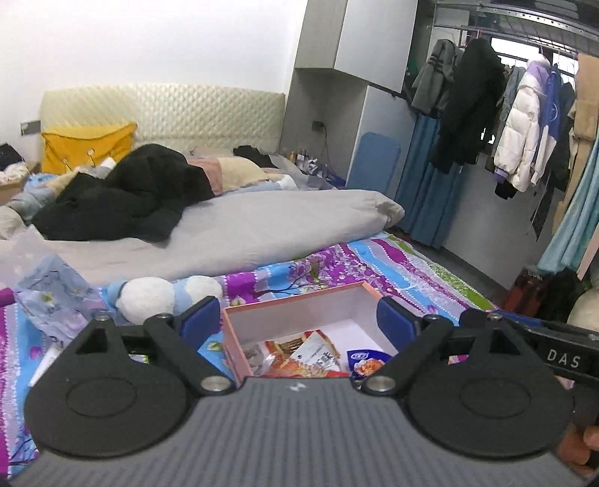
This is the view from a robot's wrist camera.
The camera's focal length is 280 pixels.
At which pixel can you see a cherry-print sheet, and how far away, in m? not in frame
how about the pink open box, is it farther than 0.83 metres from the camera nope
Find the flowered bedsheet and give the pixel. (374, 262)
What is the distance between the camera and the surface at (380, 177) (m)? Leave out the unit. 1.881
